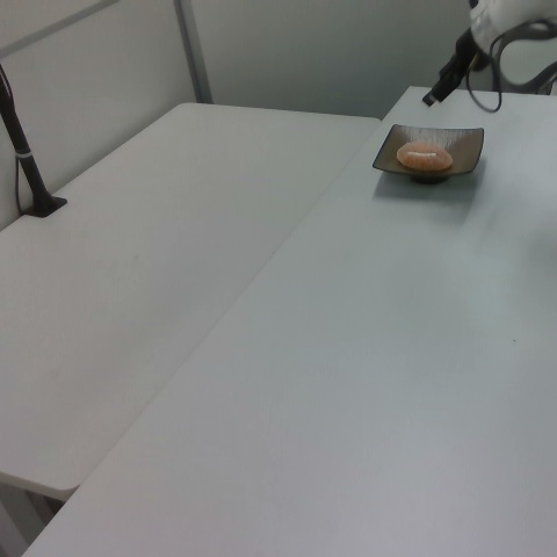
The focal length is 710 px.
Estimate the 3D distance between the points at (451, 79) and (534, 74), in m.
0.22
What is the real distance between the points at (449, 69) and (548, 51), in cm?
27.7
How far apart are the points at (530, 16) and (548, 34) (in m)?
0.10
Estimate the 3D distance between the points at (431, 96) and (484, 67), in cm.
11.5
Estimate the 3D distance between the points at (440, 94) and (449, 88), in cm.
2.8
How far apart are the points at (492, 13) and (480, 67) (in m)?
0.11
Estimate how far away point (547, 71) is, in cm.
108.8
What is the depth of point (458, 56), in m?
1.28
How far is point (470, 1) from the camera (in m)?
1.25
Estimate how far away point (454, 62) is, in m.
1.31
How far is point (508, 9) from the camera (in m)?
1.17
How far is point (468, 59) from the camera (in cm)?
127.1
